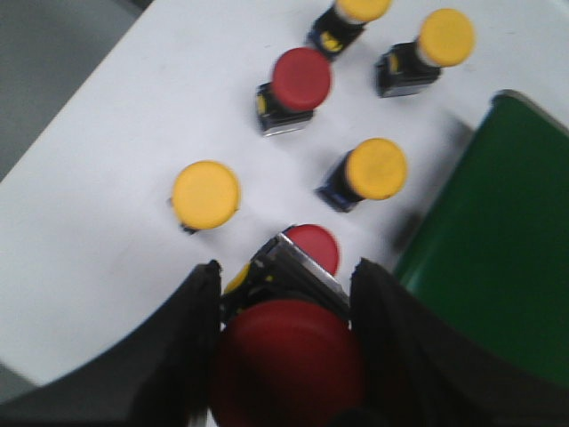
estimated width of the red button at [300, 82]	3.6cm
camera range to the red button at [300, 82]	26.1cm
